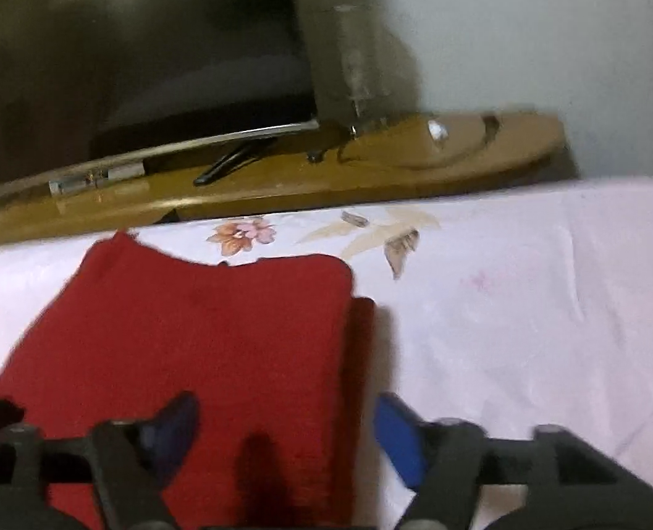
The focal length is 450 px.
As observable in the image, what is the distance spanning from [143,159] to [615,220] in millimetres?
895

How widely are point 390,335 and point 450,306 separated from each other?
0.05 metres

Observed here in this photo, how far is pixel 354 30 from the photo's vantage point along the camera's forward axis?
0.85 metres

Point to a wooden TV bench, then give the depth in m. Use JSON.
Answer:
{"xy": [301, 176], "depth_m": 0.784}

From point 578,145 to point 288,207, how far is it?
807mm

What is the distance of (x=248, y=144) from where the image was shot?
2.947 ft

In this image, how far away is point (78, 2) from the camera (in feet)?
2.37

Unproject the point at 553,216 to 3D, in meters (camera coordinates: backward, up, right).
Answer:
(-0.372, 0.045, 0.203)

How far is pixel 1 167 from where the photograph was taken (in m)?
0.95

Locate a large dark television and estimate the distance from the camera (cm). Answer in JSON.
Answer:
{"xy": [104, 59], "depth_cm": 79.1}

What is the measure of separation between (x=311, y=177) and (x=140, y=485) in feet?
2.41

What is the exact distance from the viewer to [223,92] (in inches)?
32.32

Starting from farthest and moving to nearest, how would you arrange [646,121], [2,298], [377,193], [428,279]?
[646,121] > [377,193] > [2,298] > [428,279]

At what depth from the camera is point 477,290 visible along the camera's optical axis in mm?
300

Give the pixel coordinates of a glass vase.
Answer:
[357,65]

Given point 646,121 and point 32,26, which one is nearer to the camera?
point 32,26

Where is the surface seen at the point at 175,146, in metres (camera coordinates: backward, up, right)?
(-0.890, 0.247, -0.307)

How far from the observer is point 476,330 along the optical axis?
26.8 centimetres

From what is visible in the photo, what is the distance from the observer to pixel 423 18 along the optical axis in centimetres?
93.8

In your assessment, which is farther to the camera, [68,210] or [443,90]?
[443,90]
